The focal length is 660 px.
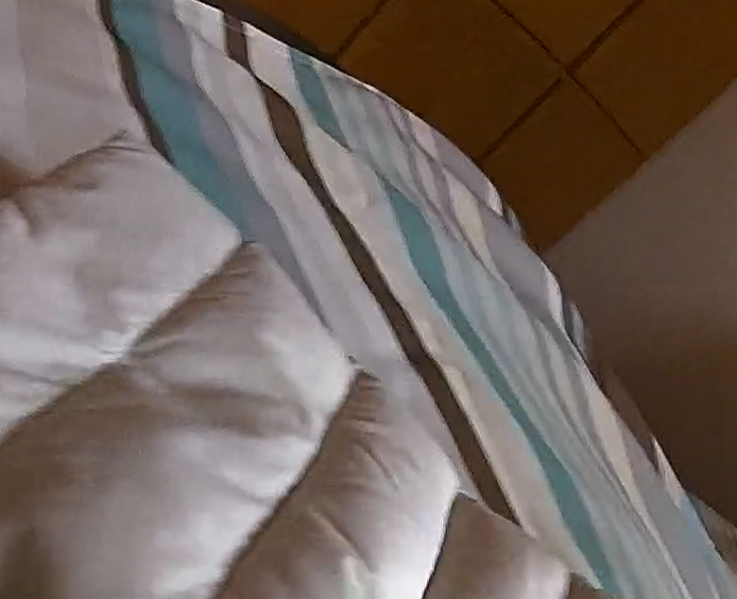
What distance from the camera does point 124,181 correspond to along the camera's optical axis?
0.153 meters

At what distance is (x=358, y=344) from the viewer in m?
0.236

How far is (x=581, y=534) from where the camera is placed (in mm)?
253

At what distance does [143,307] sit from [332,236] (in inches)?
5.92

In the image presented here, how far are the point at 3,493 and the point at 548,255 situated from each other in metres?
1.550

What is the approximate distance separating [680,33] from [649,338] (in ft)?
2.092

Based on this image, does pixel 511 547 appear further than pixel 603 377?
No

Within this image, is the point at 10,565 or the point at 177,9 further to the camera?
the point at 177,9

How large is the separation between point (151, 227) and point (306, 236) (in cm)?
11.9

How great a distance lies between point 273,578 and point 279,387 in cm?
4.5

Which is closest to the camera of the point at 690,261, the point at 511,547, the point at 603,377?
the point at 511,547

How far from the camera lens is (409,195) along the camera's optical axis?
36.1 cm

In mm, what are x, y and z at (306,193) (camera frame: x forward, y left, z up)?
(290, 26, 47)

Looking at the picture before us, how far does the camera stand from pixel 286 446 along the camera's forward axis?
13.3 cm

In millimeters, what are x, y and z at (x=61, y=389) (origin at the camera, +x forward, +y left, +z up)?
(113, 57, -15)

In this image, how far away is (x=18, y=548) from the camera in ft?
0.288

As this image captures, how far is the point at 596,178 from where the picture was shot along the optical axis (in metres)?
1.382

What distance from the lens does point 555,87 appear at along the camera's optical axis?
3.703 feet

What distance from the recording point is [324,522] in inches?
4.91

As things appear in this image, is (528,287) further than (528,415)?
Yes

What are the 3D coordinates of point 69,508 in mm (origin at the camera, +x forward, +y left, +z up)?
(95, 49, -33)

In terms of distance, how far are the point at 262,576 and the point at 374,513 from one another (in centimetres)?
3.2

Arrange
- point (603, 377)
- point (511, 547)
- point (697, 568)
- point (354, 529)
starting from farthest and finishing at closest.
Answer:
point (603, 377) > point (697, 568) > point (511, 547) > point (354, 529)
